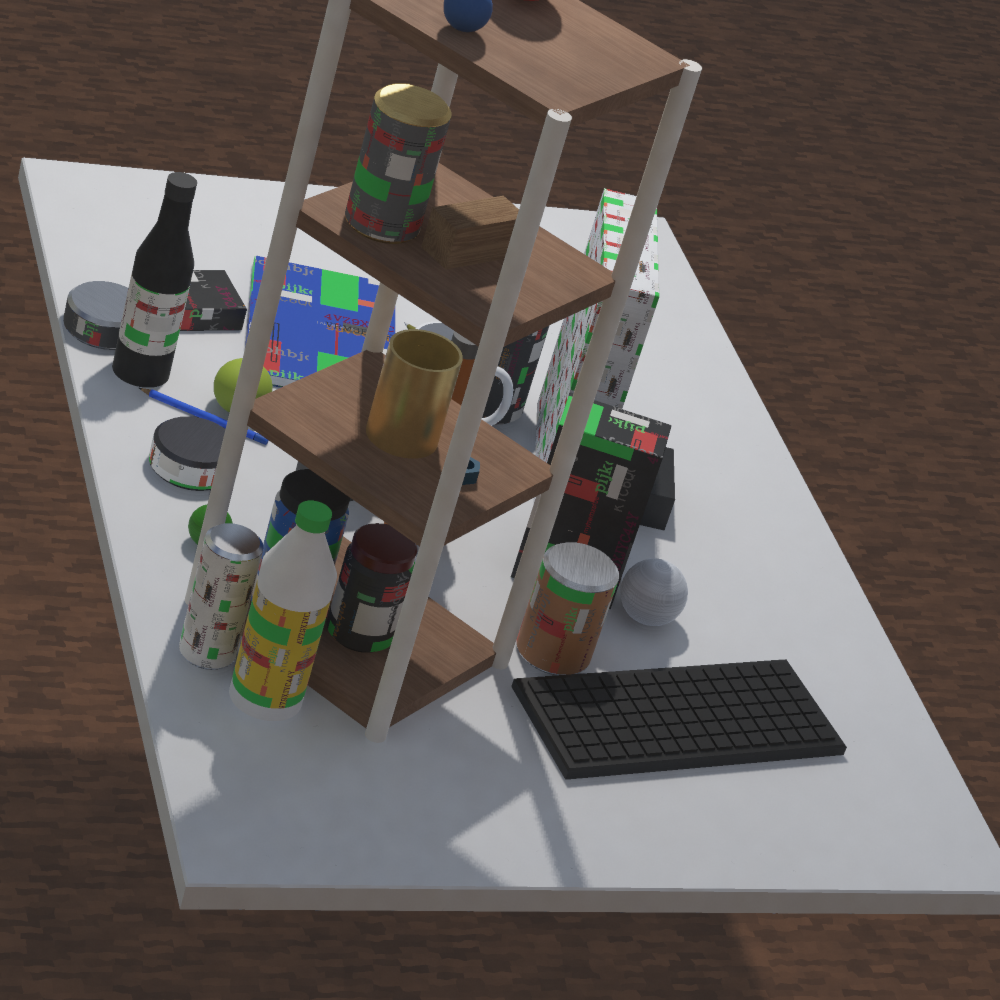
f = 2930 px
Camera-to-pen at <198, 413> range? 9.8 feet.
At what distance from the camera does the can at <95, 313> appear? 10.0 feet.
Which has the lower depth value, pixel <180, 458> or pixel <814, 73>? Pixel <180, 458>.
